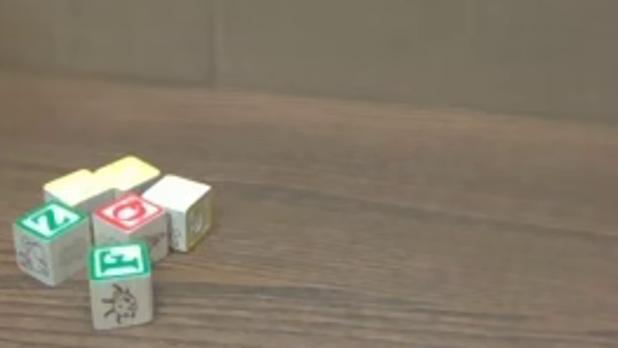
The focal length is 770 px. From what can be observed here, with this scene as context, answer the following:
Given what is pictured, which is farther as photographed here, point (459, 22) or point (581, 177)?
point (459, 22)

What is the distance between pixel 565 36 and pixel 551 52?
0.052 ft

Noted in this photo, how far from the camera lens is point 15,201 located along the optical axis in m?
0.482

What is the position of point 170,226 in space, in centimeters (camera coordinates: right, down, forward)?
(-8.0, 3.0, 43.7)

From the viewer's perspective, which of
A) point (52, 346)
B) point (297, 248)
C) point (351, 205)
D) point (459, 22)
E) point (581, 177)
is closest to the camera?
point (52, 346)

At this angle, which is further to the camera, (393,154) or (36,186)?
(393,154)

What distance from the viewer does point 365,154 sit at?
558 millimetres

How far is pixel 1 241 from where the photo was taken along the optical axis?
0.442 metres

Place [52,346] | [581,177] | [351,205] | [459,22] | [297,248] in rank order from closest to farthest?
[52,346], [297,248], [351,205], [581,177], [459,22]

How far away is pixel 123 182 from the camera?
449 millimetres

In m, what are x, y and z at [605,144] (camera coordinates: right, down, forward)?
(0.220, -0.023, 0.586)

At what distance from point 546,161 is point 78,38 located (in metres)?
0.394

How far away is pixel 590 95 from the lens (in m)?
0.600

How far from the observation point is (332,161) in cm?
54.5

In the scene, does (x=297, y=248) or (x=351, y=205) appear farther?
(x=351, y=205)

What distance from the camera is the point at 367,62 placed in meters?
0.615

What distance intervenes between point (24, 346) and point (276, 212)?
17.5cm

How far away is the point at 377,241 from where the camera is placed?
463 millimetres

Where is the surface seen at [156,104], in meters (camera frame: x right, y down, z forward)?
(-0.126, -0.057, 0.617)

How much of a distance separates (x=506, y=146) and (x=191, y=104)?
0.815 feet

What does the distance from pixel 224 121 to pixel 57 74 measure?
178mm

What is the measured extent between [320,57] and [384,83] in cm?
5.5

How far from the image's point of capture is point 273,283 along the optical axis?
42.3 cm
